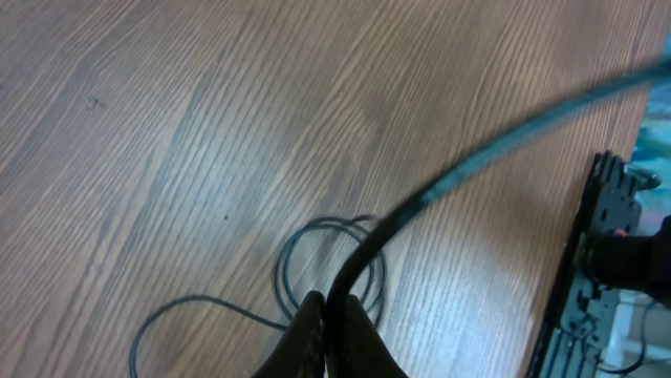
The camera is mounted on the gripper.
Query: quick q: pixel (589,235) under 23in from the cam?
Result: yes
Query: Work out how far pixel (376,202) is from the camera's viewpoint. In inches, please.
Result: 15.2in
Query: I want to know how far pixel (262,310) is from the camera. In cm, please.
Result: 34.1cm
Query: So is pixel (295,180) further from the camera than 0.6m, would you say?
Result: no
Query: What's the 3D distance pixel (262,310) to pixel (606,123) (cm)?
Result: 53.8cm
